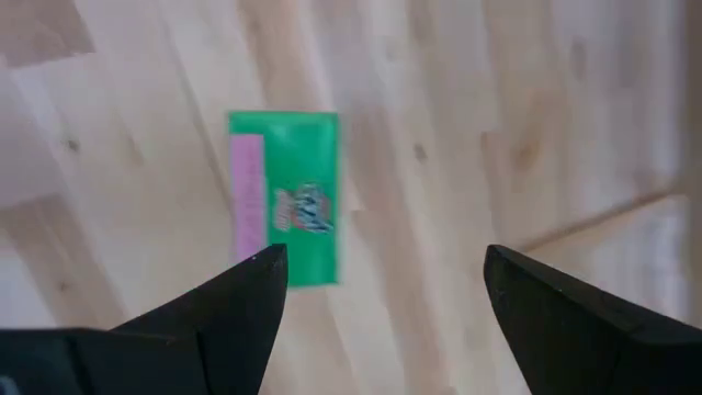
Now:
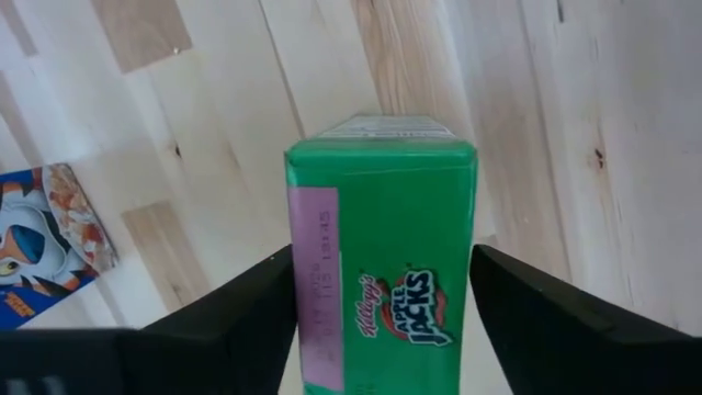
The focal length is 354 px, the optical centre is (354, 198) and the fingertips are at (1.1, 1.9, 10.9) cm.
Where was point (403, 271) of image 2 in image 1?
[302, 184]
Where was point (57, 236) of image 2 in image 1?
out of view
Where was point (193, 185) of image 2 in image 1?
[90, 179]
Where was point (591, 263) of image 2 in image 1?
[423, 229]
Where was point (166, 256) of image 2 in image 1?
[52, 253]
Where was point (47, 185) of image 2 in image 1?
out of view
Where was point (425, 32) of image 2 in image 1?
[300, 57]
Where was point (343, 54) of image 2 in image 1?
[237, 64]
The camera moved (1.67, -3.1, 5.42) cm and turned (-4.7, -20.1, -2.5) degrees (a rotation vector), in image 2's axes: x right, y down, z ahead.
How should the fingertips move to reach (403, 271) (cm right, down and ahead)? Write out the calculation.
In image 1: (302, 184)
Lens distortion: small
Without the rotation = (302, 184) rotated by (4.7, 20.1, 2.5) degrees = (429, 155)
Shift in y = 155 - 271 = -116 px
Pixels from centre = 155 - 198 = -43 px
Depth = (focal length × move down - pixels from centre × move ahead) / shift = (354 × (-3.1) - (-43) × 5.42) / (-116) = (-1097.4 - (-233.06)) / (-116) = -864.34 / (-116) = 7.5 cm
Right of the camera = (x - centre x) × depth / focal length = (403 - 354) × 7.5 / 354 = 1.0 cm
Down from the camera = (y - centre y) × depth / focal length = (271 - 198) × 7.5 / 354 = 1.5 cm
From the fingertips = (right, down, depth) - fingertips = (1.0, 1.5, 7.5) - (1.1, 1.9, 10.9) = (-0.1, -0.4, -3.4) cm
Between the fingers? maybe
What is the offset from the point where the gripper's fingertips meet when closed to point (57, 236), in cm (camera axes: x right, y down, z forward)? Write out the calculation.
In image 1: out of view, so can't triangulate
Estimated depth ≈ 19.8 cm
Right of the camera ≈ -16.9 cm
Down from the camera ≈ 2.2 cm
From the fingertips = (right, down, depth) - fingertips = (-16.9, 2.2, 19.8) - (1.1, 1.9, 10.9) = (-18.0, 0.3, 8.9) cm
Between the fingers? no
